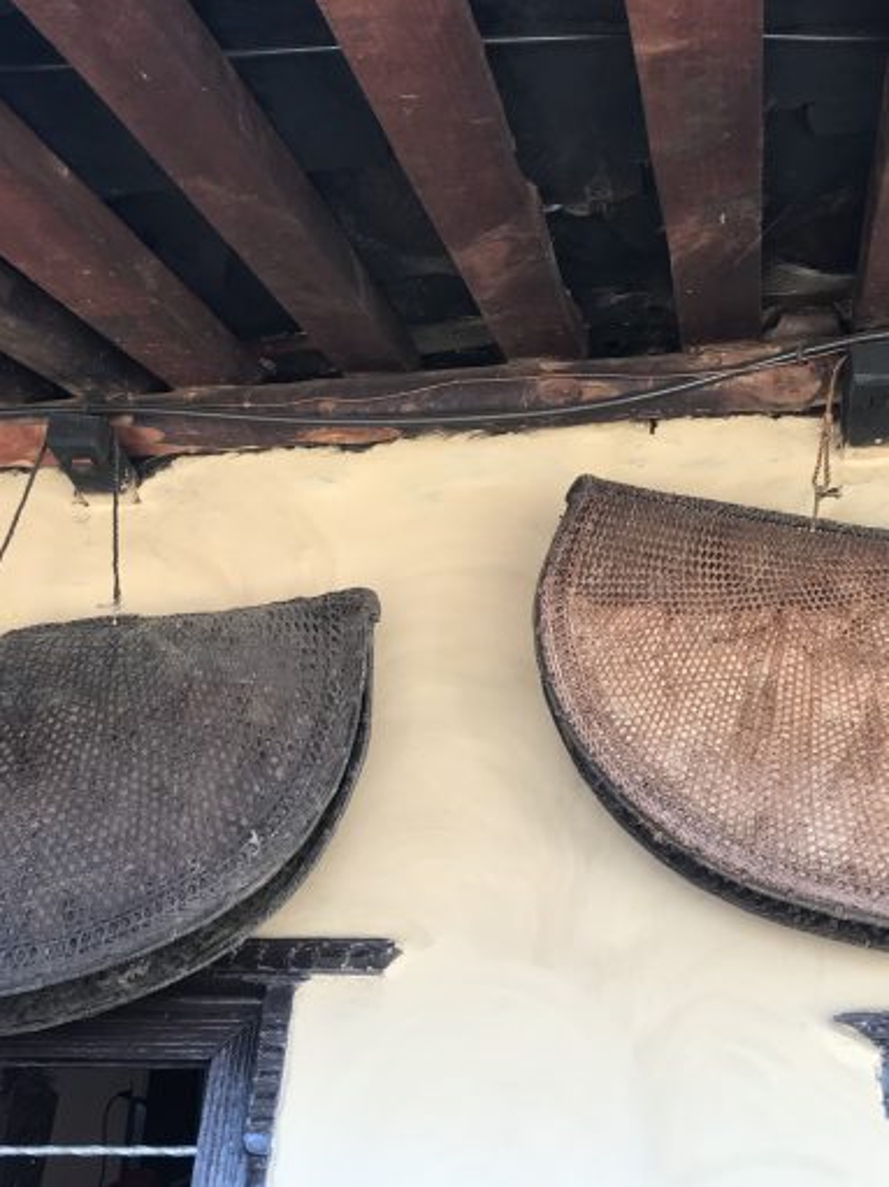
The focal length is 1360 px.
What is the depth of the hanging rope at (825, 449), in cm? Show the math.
Edge pixels: (831, 361), (828, 504)
Physical size ≈ 18.3 cm
Size in the image = √((831 - 828)² + (504 - 361)²) = 143 px
Depth = focal length · physical size / size in the image = 1360 · 18.3 / 143 = 174.0 cm
